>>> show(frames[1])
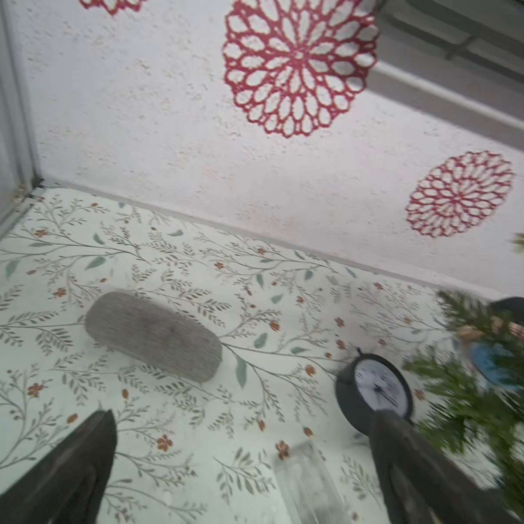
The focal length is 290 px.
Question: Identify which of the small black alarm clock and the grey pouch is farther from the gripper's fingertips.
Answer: the small black alarm clock

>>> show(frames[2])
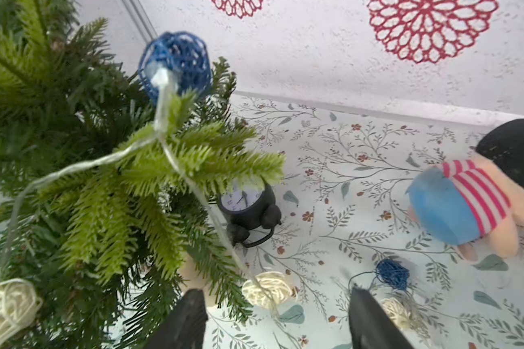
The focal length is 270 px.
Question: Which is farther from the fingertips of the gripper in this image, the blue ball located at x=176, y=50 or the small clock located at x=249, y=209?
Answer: the small clock

